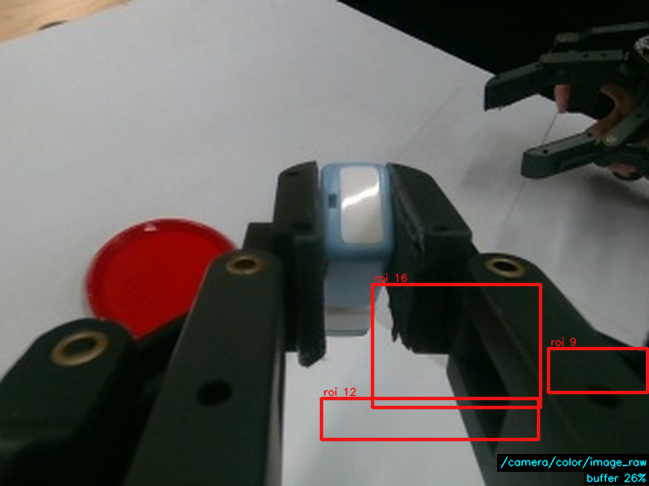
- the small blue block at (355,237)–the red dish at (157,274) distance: 15.0 centimeters.
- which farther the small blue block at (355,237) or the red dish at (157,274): The red dish.
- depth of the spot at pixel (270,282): 7.4 centimeters.
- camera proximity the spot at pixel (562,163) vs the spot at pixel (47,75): The spot at pixel (562,163).
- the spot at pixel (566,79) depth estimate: 29.8 centimeters.
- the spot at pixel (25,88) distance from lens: 30.9 centimeters.
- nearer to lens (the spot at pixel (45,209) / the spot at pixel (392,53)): The spot at pixel (45,209).
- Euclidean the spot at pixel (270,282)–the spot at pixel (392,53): 43.4 centimeters.
